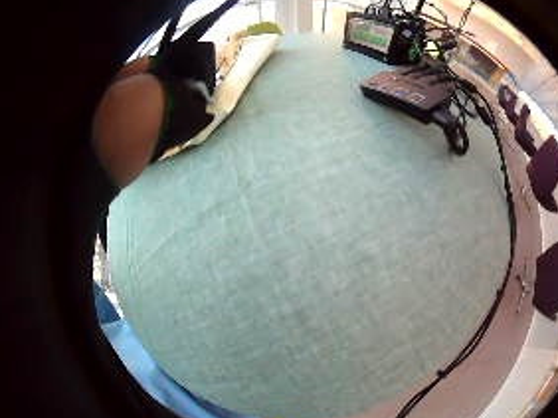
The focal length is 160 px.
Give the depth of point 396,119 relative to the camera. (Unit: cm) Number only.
11.6
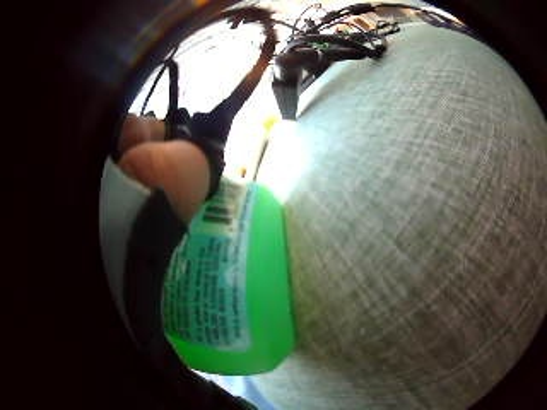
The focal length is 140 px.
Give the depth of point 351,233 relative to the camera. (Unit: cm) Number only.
4.5
